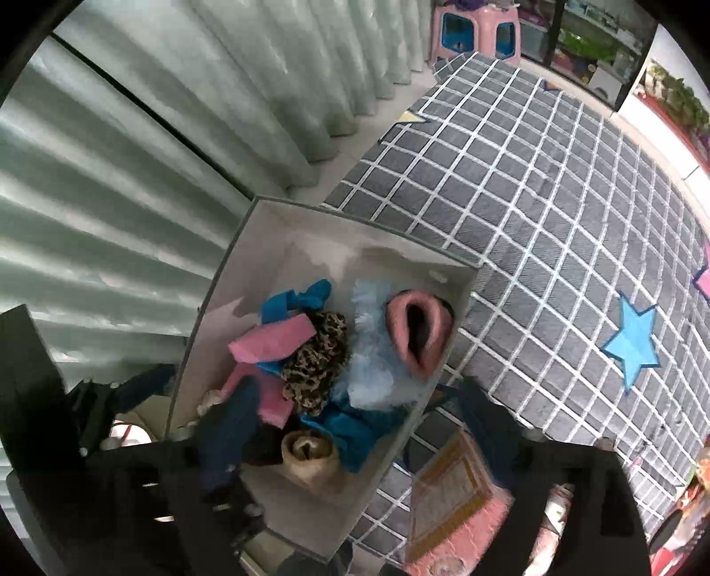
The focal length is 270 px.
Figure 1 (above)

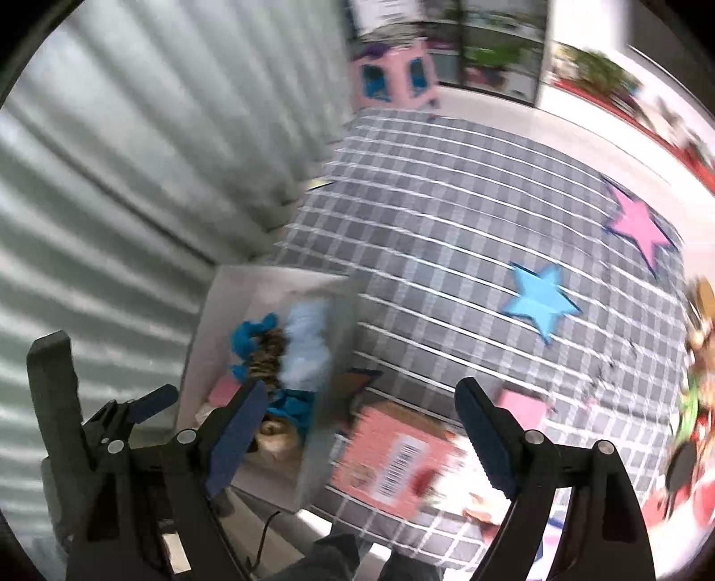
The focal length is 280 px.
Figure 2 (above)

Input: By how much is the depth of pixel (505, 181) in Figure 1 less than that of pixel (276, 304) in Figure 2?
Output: 14.3 cm
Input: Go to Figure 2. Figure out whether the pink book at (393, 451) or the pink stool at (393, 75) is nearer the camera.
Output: the pink book
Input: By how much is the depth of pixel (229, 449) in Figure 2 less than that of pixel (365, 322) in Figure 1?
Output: 15.9 cm
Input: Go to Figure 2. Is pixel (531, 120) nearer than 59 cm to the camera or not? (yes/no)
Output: no
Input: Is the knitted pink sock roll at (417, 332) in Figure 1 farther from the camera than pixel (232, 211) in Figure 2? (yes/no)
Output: no
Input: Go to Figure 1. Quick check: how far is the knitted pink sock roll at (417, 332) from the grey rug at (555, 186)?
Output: ~27.3 cm
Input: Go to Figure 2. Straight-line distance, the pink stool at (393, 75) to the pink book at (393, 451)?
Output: ~137.0 cm
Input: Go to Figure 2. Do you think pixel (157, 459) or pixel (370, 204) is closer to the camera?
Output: pixel (157, 459)
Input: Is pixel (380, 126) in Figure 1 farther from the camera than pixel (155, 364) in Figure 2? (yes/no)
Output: yes
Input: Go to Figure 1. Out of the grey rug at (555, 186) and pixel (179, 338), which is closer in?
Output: the grey rug at (555, 186)
